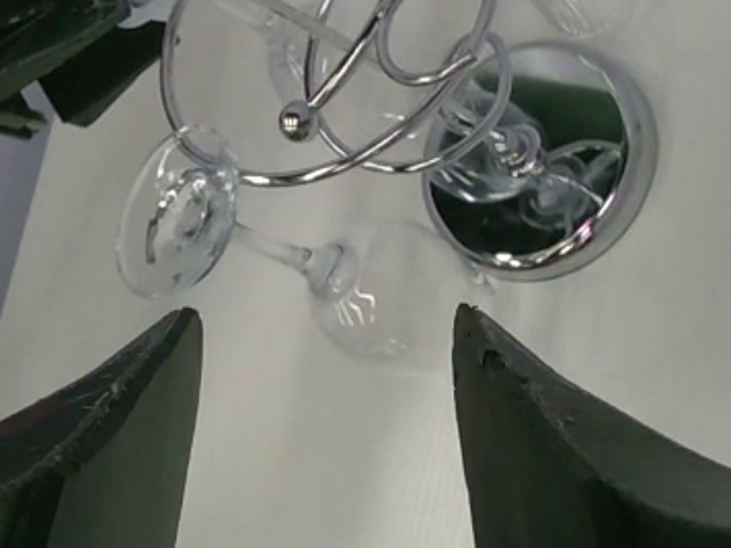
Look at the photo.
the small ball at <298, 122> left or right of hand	Left
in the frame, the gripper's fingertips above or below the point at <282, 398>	Above
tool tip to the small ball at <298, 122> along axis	111mm
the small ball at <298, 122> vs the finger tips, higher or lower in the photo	Higher
